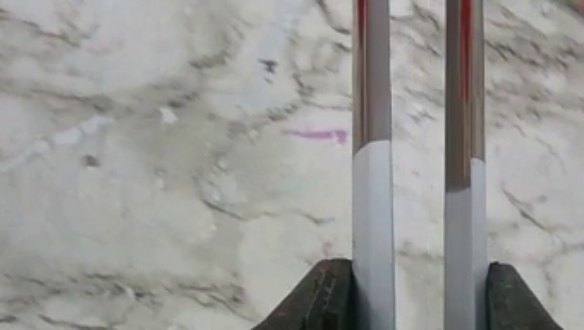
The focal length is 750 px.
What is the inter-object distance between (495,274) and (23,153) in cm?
25.0

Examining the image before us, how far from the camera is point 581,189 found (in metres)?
0.298

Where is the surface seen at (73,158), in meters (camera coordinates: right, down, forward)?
(-0.087, -0.002, 0.330)

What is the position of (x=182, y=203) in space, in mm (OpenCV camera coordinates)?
(-43, 16, 325)

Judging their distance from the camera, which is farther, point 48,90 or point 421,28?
point 48,90

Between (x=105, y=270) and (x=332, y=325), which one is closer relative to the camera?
(x=332, y=325)

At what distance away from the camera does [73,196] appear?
1.089 ft

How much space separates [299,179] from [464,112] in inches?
7.05

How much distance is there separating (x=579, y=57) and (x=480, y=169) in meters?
0.181

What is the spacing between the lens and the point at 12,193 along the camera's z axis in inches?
13.22

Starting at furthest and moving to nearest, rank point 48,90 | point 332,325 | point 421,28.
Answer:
1. point 48,90
2. point 421,28
3. point 332,325

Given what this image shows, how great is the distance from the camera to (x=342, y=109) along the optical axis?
0.310m

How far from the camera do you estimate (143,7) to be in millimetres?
317

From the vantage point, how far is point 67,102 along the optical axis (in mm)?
327

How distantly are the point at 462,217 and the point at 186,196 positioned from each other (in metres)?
0.205

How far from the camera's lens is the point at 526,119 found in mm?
298

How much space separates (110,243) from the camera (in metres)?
0.332

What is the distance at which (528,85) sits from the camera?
0.297m

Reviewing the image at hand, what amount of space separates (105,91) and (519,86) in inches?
6.63

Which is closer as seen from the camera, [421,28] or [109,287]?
[421,28]

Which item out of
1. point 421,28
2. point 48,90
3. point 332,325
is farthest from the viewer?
point 48,90

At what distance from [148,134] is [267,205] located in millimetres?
56

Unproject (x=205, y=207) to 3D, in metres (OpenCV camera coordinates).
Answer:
(-0.034, 0.018, 0.324)
